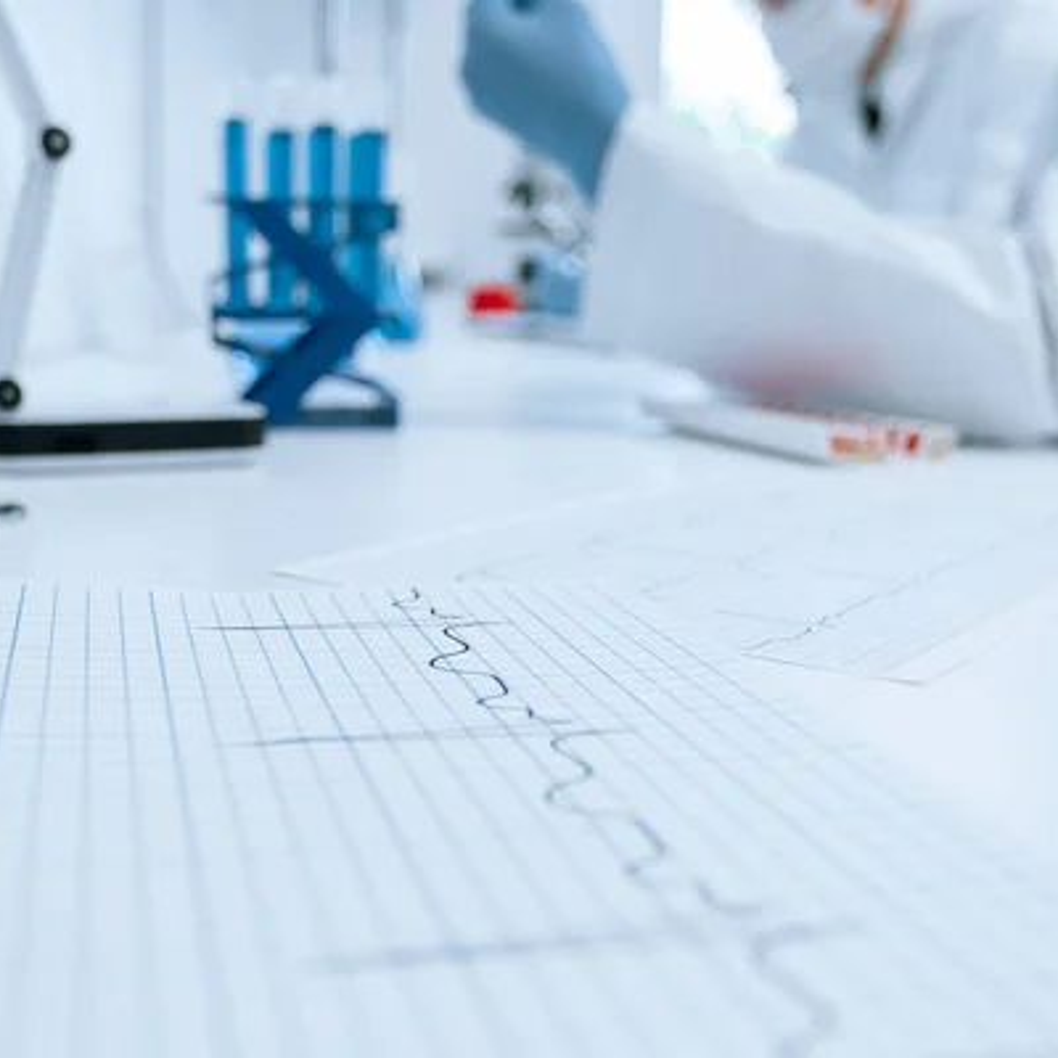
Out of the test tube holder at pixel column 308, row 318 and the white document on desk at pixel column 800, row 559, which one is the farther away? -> the test tube holder
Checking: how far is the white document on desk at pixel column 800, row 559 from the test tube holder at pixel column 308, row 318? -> 294mm
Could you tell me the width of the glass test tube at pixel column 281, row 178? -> 13mm
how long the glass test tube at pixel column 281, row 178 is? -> 118mm
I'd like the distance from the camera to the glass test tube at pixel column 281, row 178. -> 949mm
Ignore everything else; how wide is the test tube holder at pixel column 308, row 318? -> 94mm
